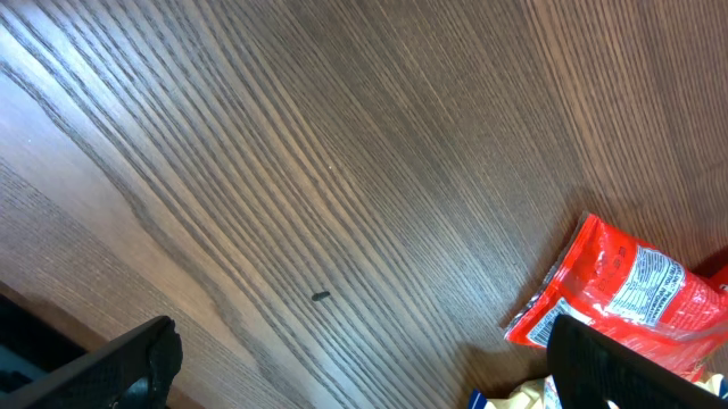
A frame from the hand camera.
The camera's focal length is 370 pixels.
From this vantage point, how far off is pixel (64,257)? 9.0 in.
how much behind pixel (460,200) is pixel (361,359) 2.2 in.
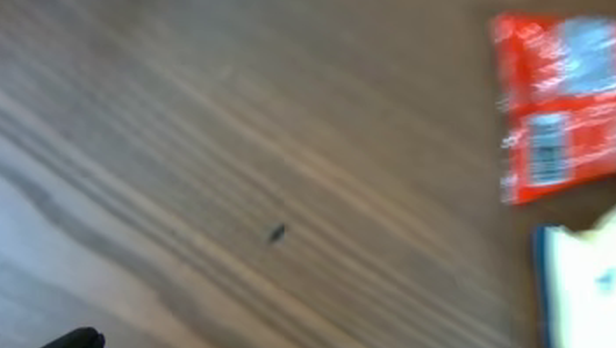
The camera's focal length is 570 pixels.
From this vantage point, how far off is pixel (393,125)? 12.9 in.
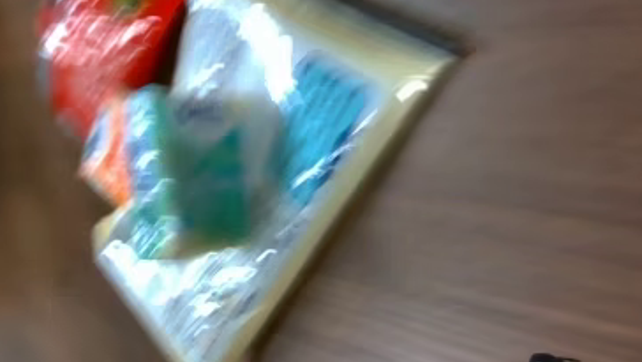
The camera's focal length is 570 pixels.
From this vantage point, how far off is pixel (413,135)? 9.5 in.
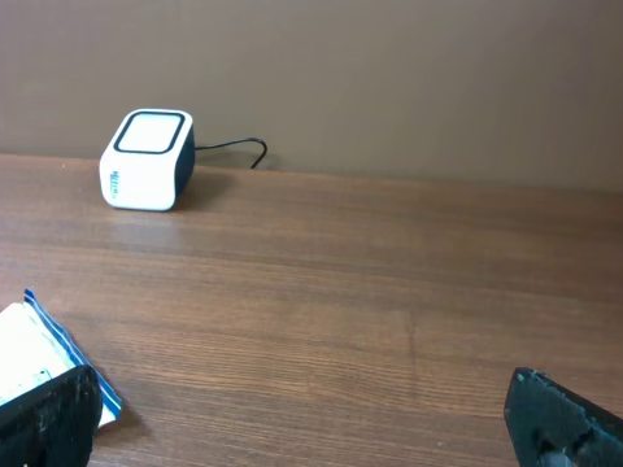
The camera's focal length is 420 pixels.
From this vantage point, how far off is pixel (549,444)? 3.1 in.
